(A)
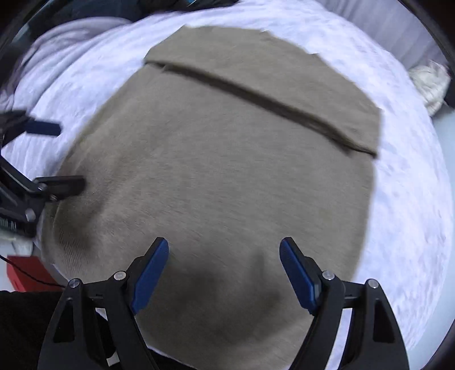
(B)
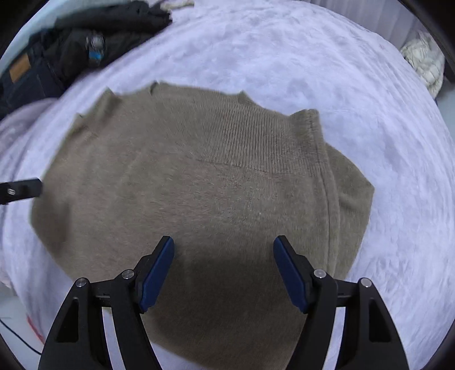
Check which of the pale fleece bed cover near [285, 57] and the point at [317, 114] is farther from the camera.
the pale fleece bed cover near [285, 57]

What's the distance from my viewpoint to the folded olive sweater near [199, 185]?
approximately 162 mm

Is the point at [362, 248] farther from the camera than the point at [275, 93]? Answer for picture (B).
no

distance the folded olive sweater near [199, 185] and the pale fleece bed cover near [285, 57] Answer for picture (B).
approximately 283 mm

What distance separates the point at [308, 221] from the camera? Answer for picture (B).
approximately 143 mm

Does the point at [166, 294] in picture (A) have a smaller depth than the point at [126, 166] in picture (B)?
yes

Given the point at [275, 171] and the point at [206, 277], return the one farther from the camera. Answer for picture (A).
the point at [275, 171]

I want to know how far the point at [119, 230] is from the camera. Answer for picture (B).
approximately 151 mm

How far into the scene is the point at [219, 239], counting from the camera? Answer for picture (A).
approximately 146 mm

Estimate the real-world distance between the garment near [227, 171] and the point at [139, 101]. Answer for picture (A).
approximately 147 mm

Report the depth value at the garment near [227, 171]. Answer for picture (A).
approximately 164 mm

